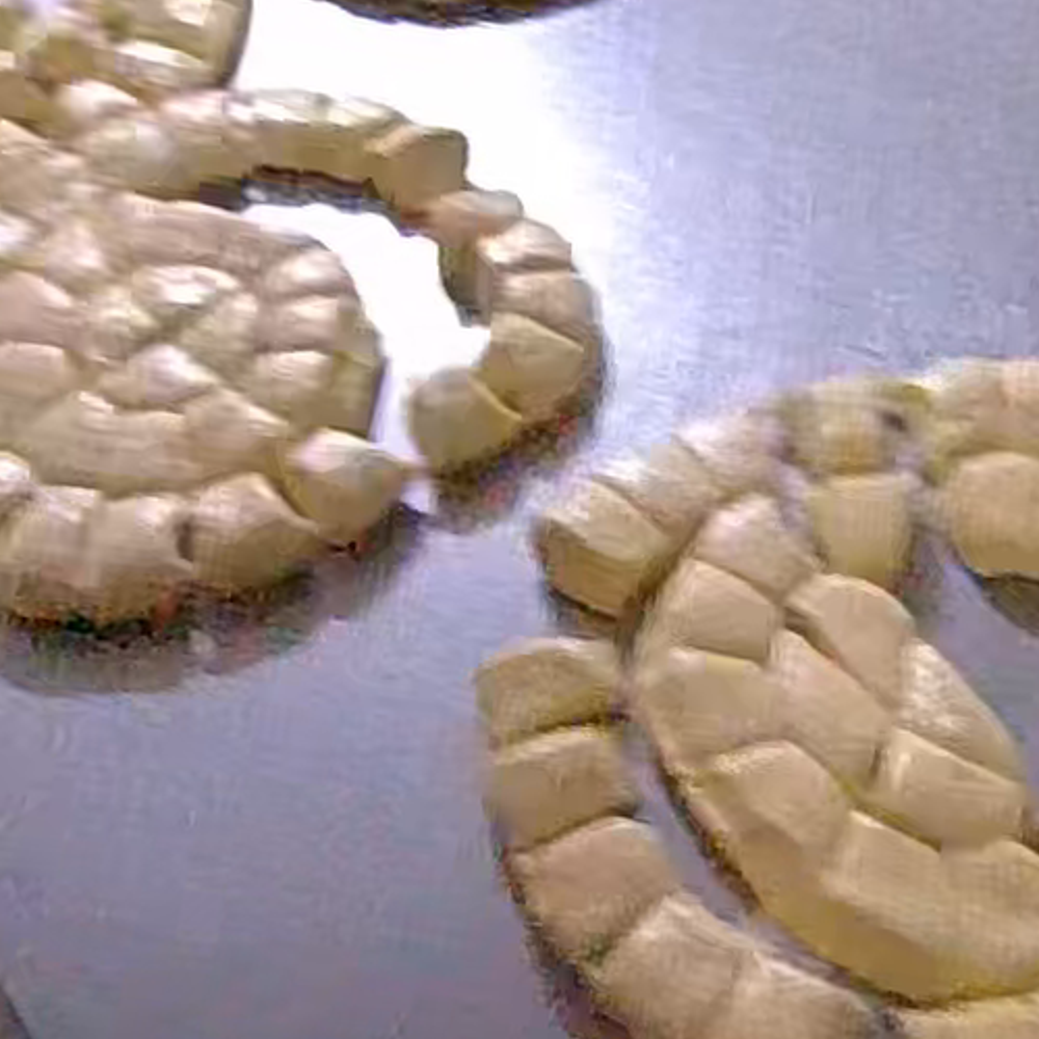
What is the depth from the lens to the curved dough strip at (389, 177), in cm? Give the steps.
Edge pixels: (193, 95), (556, 438)
Actual size across the line of sight ≈ 23.1 cm
Size in the image = √((556 - 193)² + (438 - 95)²) = 499 px
Focal length ≈ 1440 px
Depth = focal length × actual size / size in the image = 1440 × 23.1 / 499 = 66.7 cm
